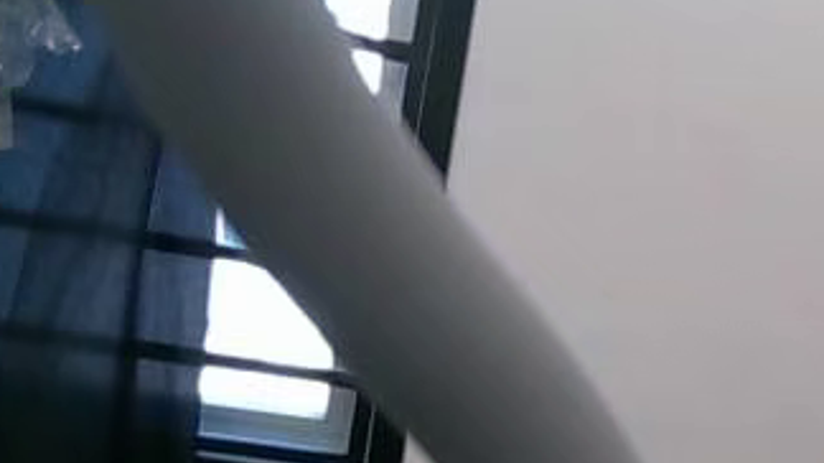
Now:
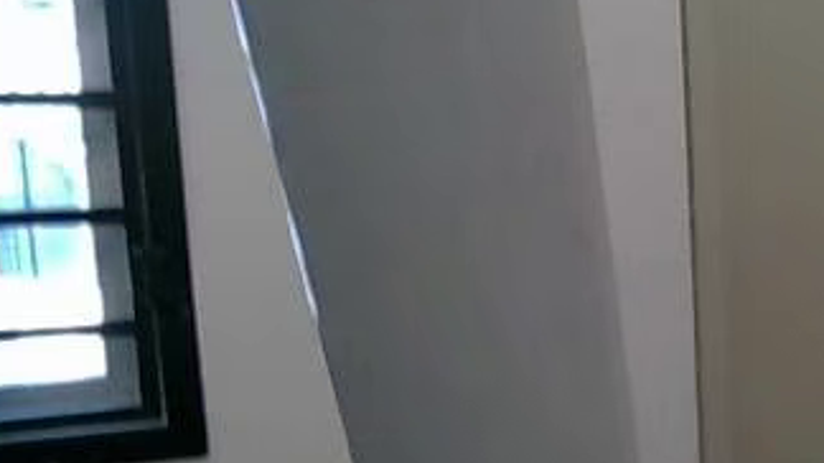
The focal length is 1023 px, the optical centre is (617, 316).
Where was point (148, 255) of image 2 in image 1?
hidden
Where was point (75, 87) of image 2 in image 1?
hidden
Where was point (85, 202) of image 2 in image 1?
hidden
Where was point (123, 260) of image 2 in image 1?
hidden
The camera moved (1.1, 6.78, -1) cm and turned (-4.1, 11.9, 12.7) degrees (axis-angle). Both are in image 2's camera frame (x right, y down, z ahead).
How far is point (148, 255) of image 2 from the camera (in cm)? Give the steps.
Match in image 1: hidden, so can't triangulate
Depth ≈ 102.7 cm
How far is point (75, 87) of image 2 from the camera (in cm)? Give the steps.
Match in image 1: hidden, so can't triangulate
Depth ≈ 101.7 cm
